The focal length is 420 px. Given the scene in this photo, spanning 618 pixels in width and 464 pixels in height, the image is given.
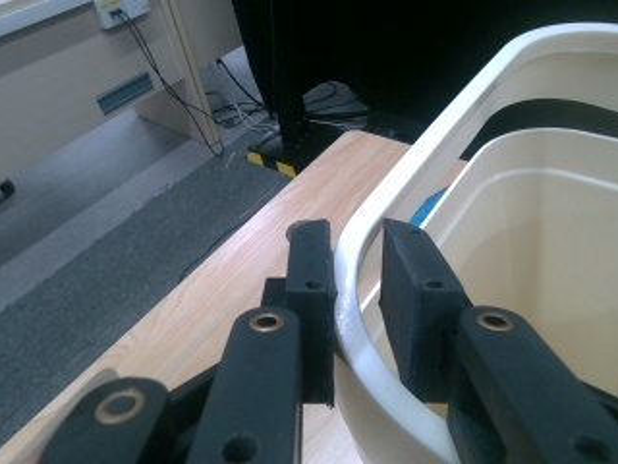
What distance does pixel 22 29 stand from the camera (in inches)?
44.52

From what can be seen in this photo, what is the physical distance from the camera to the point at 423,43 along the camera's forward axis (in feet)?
4.233

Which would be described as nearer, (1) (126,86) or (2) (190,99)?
(1) (126,86)

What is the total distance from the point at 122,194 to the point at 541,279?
1.656 metres

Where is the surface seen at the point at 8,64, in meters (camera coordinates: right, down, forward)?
(-0.818, -0.455, 1.142)

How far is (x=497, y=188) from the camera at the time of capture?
8.13 inches

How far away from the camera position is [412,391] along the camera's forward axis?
8.0cm

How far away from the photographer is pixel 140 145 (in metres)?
1.864

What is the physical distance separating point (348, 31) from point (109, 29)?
79.0 cm

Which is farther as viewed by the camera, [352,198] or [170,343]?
[352,198]

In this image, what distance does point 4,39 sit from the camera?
43.76 inches

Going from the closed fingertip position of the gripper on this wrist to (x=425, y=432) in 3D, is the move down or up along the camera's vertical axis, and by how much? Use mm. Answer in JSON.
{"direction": "down", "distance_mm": 26}

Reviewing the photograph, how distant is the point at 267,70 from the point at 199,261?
2.381 ft

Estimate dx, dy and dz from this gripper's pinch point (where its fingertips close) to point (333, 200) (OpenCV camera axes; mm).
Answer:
(24, -54, 504)

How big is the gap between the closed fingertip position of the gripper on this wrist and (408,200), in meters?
0.032

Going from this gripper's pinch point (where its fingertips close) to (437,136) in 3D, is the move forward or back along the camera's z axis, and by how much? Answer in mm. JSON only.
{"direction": "forward", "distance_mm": 30}

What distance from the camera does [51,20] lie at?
3.849ft

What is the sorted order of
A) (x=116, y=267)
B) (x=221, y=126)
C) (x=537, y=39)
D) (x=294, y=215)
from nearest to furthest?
(x=537, y=39)
(x=294, y=215)
(x=116, y=267)
(x=221, y=126)

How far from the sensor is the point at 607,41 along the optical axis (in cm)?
16.7

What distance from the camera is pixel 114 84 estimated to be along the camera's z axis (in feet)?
4.561

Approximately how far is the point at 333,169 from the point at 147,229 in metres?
1.022

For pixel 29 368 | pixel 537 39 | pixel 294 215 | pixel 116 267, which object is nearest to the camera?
pixel 537 39

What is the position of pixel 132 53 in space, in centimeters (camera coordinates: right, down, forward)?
(-58.5, -59.2, 138.7)

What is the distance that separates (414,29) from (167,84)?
0.874 metres

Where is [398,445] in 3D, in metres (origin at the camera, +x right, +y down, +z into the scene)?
(0.016, 0.038, 0.075)

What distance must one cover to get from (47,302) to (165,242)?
394mm

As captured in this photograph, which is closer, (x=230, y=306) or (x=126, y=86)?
(x=230, y=306)
